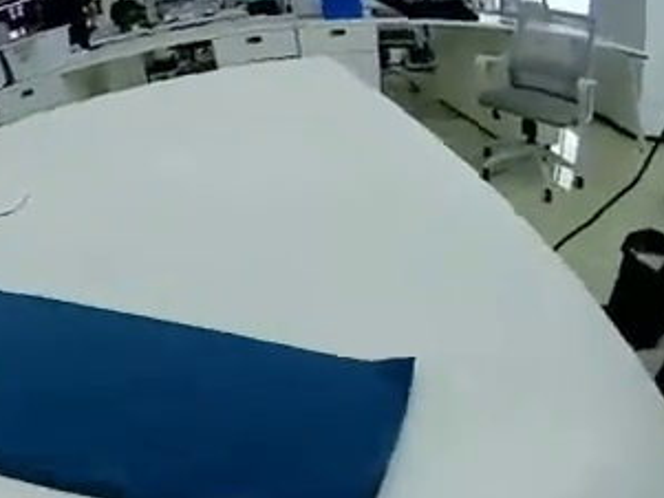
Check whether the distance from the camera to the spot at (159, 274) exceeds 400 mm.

nope

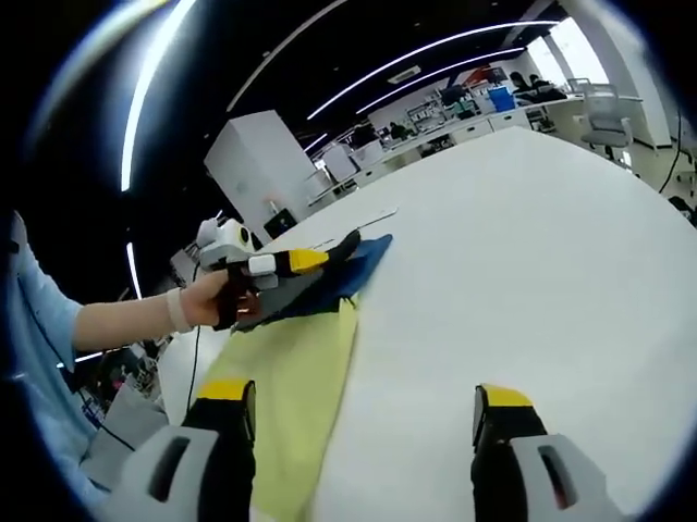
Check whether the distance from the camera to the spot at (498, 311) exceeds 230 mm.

nope

